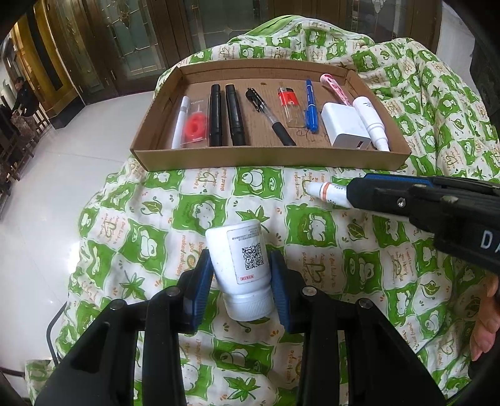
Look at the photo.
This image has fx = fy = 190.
Query: Is the white bottle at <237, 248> wider than what fits between fingers that open to 2.7 inches?
(1) No
(2) Yes
Result: (1)
Query: Is the blue pen at <311, 114> down or up from the white bottle, going by the image?
(1) up
(2) down
Result: (1)
Query: The direction from the white bottle to the black pen at <254, 97> in the image: down or up?
(1) up
(2) down
Result: (1)
Query: If the gripper picked up the blue pen at <311, 114>, would it bring it closer to the camera or farther from the camera to place it at the white bottle?
(1) closer
(2) farther
Result: (1)
Query: With respect to the camera, is the black pen at <254, 97> moved farther or closer when it's brought to the white bottle?
(1) farther
(2) closer
Result: (2)
